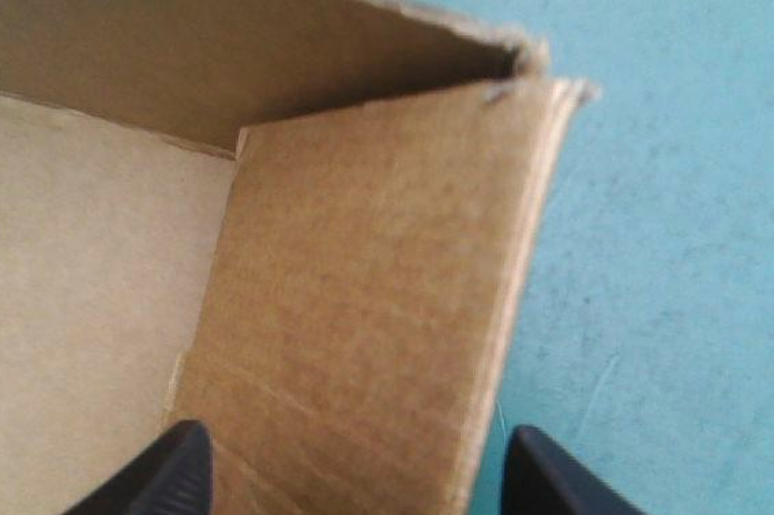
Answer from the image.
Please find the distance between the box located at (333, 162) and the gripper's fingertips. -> 5.9 centimetres
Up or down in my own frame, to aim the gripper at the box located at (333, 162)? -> up
